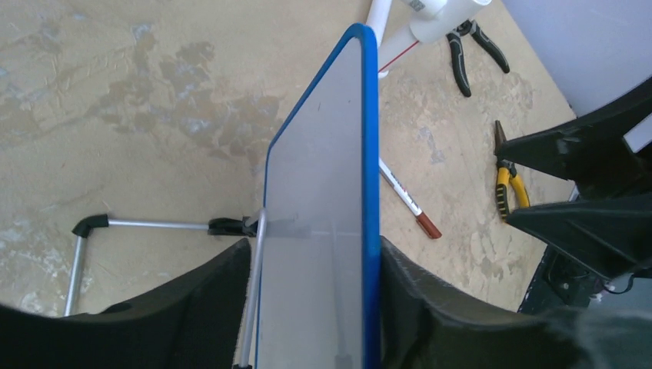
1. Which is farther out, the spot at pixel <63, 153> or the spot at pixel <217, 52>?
The spot at pixel <217, 52>.
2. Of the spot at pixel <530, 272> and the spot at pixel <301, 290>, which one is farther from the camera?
The spot at pixel <530, 272>.
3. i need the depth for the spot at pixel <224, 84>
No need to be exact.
13 in.
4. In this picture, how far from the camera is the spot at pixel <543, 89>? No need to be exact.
24 in.
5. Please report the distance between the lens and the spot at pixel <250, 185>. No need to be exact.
13 in.
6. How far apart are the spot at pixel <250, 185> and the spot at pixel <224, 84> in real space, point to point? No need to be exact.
4 in.
